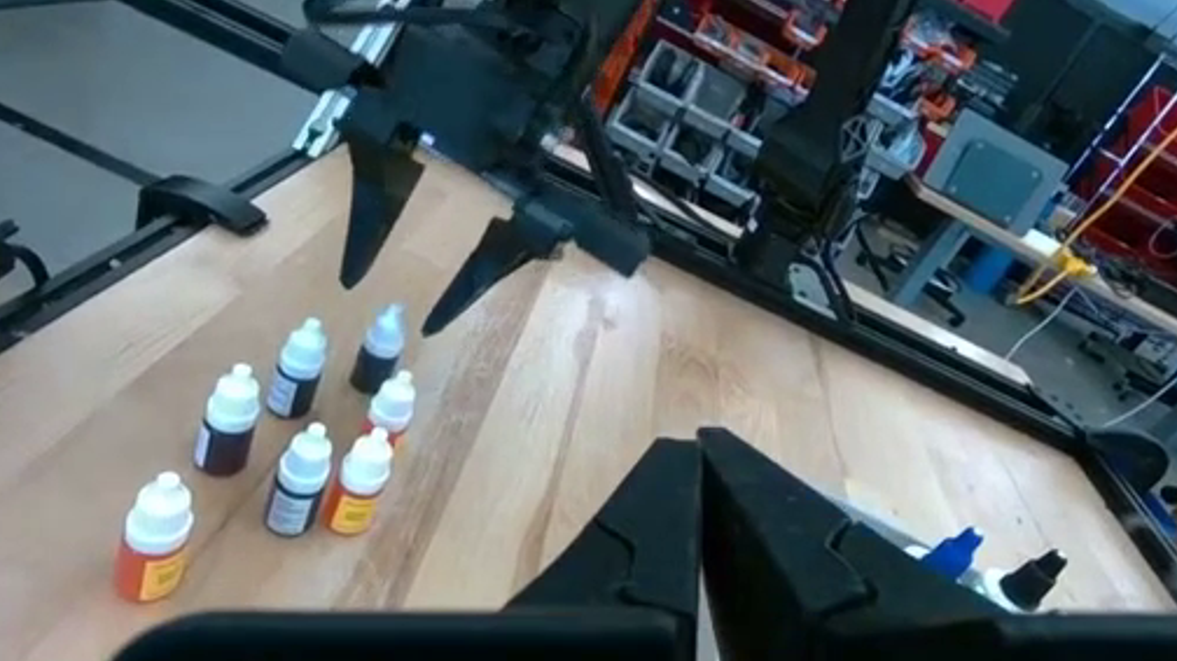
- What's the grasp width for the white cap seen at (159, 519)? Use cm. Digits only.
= 1.7
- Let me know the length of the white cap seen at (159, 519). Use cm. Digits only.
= 2.5
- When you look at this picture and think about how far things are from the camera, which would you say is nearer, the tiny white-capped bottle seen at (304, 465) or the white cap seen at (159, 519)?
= white cap
